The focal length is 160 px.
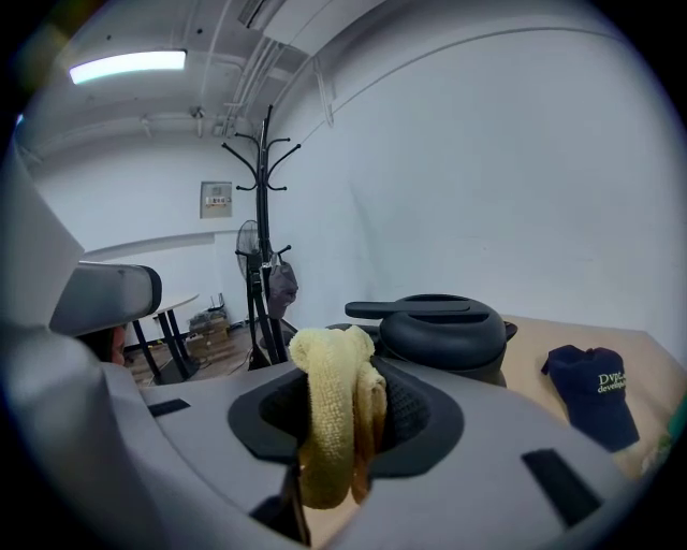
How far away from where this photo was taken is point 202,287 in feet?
6.751

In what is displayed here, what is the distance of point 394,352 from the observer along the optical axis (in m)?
0.113

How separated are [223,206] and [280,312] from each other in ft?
8.334

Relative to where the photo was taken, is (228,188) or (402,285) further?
(228,188)

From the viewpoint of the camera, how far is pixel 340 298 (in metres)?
1.301

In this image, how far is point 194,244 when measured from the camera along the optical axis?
1.953 meters

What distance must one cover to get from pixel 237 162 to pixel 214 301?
239.9 centimetres

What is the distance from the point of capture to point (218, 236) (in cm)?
218.6

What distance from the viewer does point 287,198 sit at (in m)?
1.784

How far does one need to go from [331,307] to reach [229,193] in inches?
101.09

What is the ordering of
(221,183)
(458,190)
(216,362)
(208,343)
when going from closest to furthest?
(458,190), (216,362), (208,343), (221,183)

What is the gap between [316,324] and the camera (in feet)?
5.467

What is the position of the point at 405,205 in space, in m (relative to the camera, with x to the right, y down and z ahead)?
(0.313, -0.363, 0.795)

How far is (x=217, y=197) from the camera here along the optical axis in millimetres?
2092

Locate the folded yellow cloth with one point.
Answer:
[322,430]

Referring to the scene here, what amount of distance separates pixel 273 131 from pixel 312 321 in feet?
9.715

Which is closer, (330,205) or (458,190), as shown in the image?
(458,190)

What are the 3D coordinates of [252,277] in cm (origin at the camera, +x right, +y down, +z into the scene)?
(-41.3, 1.3, 66.8)
